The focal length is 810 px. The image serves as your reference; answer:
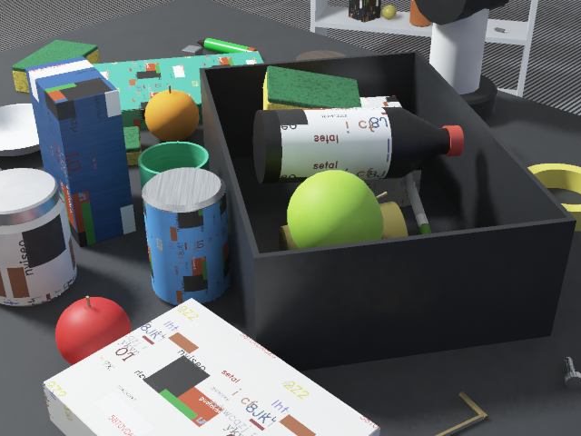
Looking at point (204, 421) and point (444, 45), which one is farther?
point (444, 45)

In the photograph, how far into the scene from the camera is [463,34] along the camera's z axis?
1.016m

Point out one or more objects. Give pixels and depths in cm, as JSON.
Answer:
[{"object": "bolt", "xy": [573, 376], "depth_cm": 64.7}, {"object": "bottle", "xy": [347, 143], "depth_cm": 73.6}, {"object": "can", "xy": [187, 235], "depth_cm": 69.6}]

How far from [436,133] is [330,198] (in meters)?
0.183

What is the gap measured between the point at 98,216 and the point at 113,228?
2.4 cm

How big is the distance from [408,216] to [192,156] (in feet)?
0.783

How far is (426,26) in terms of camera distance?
2659mm

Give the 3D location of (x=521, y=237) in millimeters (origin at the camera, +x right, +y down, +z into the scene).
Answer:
(183, 15, 643)

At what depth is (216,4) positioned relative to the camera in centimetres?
149.3

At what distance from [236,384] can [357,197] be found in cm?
17.4

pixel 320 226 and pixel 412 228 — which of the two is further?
pixel 412 228

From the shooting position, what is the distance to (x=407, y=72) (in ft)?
3.166

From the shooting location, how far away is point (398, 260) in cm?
63.0

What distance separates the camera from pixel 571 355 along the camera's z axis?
2.256 feet

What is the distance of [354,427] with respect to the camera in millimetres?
565

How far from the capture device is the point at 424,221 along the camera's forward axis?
0.781 metres

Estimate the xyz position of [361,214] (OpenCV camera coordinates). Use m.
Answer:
(0.056, -0.003, 0.641)

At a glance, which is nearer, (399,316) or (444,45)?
(399,316)
